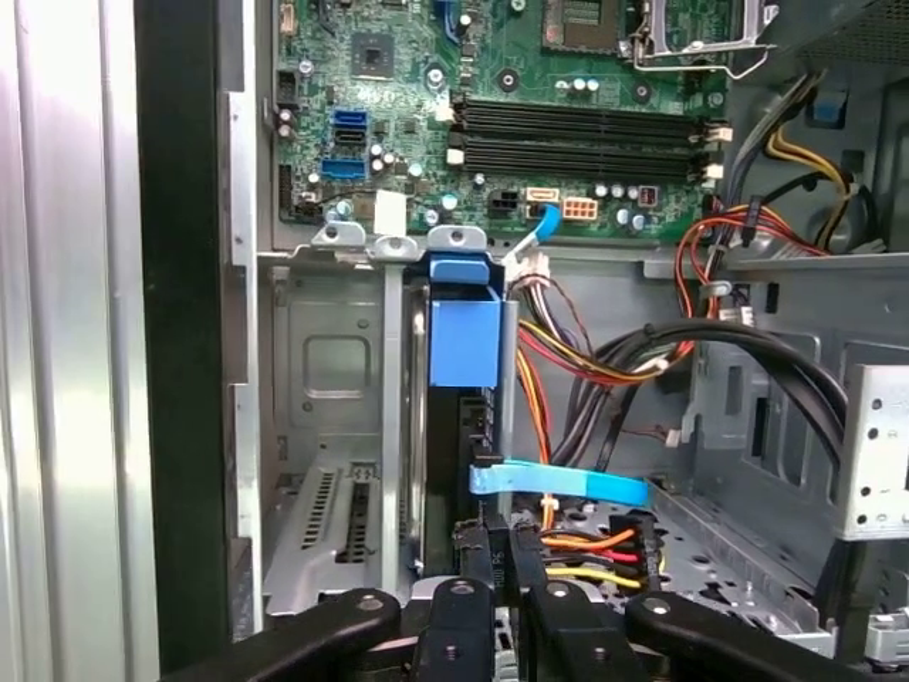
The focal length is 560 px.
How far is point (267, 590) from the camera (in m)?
0.187
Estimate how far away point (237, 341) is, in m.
0.153
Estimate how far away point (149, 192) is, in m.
0.139
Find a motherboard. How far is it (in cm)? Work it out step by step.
Position in the image: (490, 110)
Opposite edges: (274, 122), (722, 122)
Apparent size = 722 - 274 = 448 px
Physical size ≈ 23.9 cm
Depth = focal length · physical size / apparent size = 560 · 23.9 / 448 = 29.9 cm
